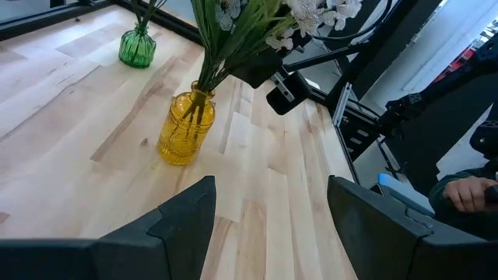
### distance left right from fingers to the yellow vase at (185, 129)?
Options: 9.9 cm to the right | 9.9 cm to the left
9.9 cm to the left

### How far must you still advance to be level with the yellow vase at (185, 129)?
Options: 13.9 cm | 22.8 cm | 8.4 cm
22.8 cm

